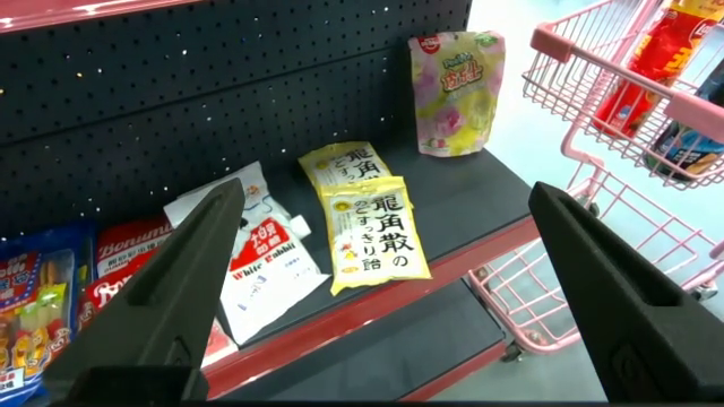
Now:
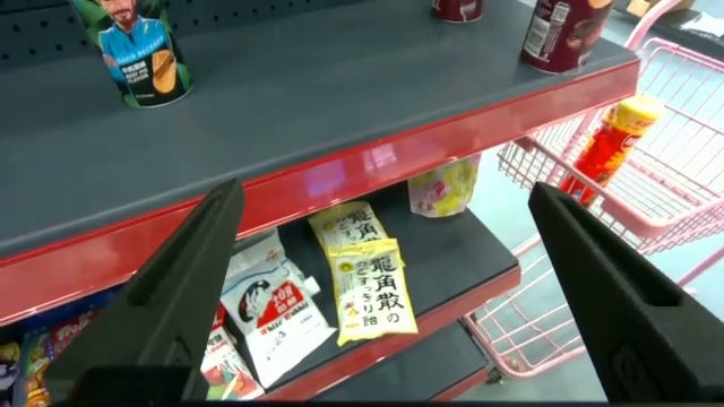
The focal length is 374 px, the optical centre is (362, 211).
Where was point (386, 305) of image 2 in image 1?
[391, 247]
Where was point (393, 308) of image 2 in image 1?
[400, 250]
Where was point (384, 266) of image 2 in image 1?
[388, 204]
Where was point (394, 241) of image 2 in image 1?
[400, 179]
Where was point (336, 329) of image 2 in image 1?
[330, 275]
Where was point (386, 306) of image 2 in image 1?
[391, 248]
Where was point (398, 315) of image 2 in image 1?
[407, 259]
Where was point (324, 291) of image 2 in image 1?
[315, 233]
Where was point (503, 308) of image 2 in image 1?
[520, 276]
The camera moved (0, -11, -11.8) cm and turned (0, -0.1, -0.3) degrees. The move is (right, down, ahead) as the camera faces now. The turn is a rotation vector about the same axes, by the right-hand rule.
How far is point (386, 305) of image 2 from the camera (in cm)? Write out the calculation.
In image 1: (391, 247)
Lens distortion: small
Corrected for the turn = (391, 247) rotated by (0, 0.1, 0.3) degrees = (391, 247)
Disparity in y = 247 - 305 = -58 px
Pixels from centre = 247 - 211 = 36 px
Depth = (focal length * move down - pixels from centre * move ahead) / disparity = (374 * (-11) - 36 * (-11.8)) / (-58) = (-4114 - (-424.8)) / (-58) = -3689.2 / (-58) = 63.6 cm
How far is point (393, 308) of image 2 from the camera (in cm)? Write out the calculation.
In image 1: (400, 250)
Lens distortion: small
Corrected for the turn = (400, 250) rotated by (0, 0.1, 0.3) degrees = (400, 250)
Disparity in y = 250 - 308 = -58 px
Pixels from centre = 250 - 211 = 39 px
Depth = (focal length * move down - pixels from centre * move ahead) / disparity = (374 * (-11) - 39 * (-11.8)) / (-58) = (-4114 - (-460.2)) / (-58) = -3653.8 / (-58) = 63.0 cm
